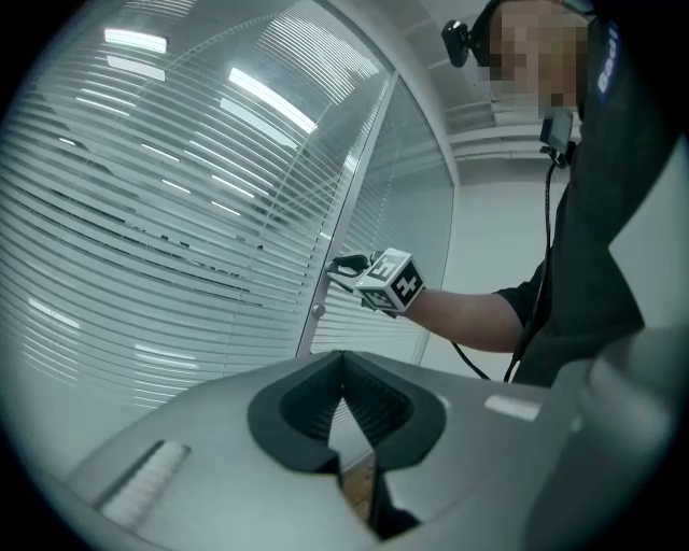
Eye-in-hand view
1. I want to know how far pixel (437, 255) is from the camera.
35.1 inches
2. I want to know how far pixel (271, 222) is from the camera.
12.2 inches
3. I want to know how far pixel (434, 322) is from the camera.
9.7 inches
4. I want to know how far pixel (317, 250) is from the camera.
14.8 inches
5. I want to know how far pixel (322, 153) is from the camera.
13.7 inches
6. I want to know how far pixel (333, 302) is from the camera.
16.1 inches
